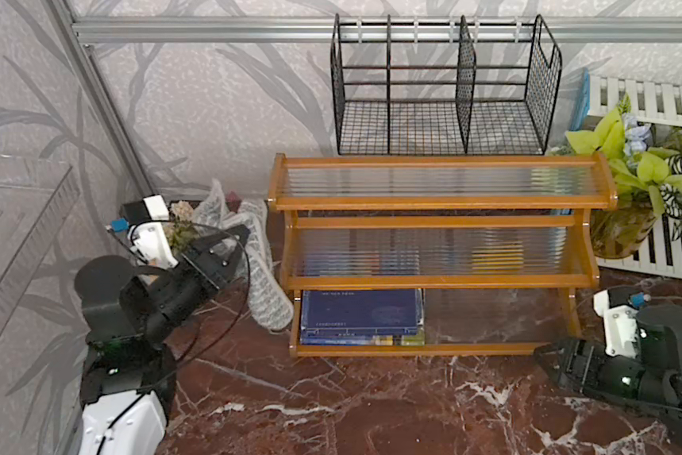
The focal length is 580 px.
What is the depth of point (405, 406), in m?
0.942
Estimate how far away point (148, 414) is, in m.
0.551
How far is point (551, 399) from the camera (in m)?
0.950
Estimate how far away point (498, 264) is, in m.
1.117
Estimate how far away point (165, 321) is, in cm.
65.0
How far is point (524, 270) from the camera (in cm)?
111.3
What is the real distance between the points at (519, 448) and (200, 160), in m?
0.826
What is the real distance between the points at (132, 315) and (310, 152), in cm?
65.2
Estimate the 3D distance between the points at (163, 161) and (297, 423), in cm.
61.9
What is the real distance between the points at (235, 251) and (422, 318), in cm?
38.0
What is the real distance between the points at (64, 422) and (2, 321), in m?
0.388
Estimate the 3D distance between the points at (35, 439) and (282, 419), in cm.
37.8
